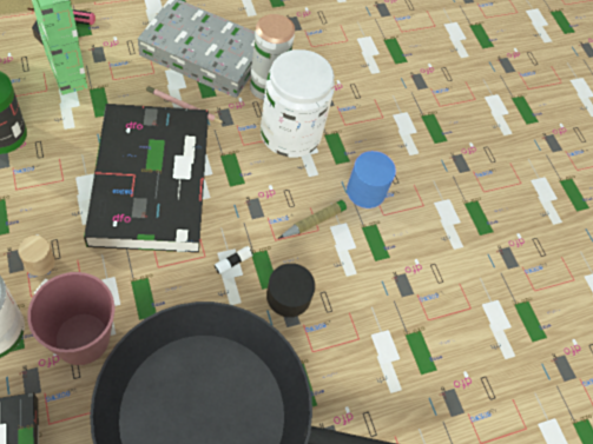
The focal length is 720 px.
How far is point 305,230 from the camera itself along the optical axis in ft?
3.14

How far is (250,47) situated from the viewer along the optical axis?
105.6 centimetres

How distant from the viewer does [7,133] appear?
0.94 meters

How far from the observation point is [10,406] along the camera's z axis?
789mm

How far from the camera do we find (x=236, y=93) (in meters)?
1.05

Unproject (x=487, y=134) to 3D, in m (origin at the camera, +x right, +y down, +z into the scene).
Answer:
(0.286, -0.131, 1.082)

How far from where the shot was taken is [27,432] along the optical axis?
30.66 inches

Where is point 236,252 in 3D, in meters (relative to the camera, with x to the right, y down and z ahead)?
(-0.077, 0.039, 0.926)

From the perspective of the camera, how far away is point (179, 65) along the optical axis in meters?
1.05

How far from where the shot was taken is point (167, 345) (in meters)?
0.87

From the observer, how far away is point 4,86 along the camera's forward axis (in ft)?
2.90

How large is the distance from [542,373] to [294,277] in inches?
12.98

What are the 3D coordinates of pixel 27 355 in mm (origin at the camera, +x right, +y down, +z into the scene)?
(-312, 154, 845)

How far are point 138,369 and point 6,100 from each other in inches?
14.62
